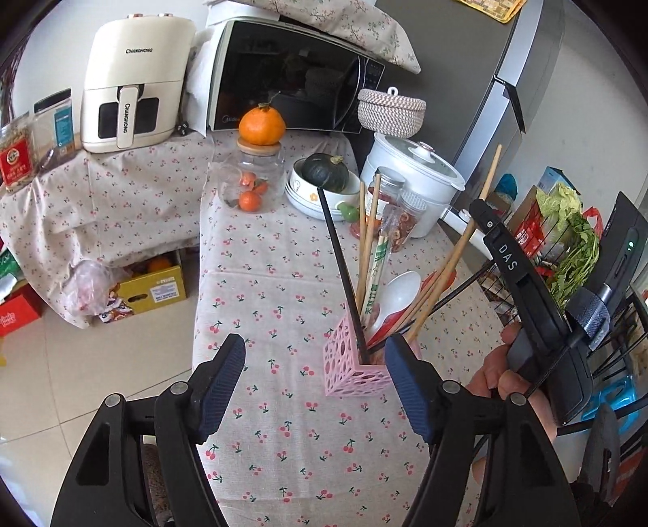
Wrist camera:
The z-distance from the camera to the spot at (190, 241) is 0.583 m.
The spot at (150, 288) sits 0.529 m from the camera.
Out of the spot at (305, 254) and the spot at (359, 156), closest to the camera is the spot at (305, 254).
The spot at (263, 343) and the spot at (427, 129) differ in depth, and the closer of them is the spot at (263, 343).
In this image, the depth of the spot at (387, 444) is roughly 0.245 m.
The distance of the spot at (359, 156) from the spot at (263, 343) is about 0.707 m.
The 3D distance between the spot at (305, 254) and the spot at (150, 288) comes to 0.420 m.
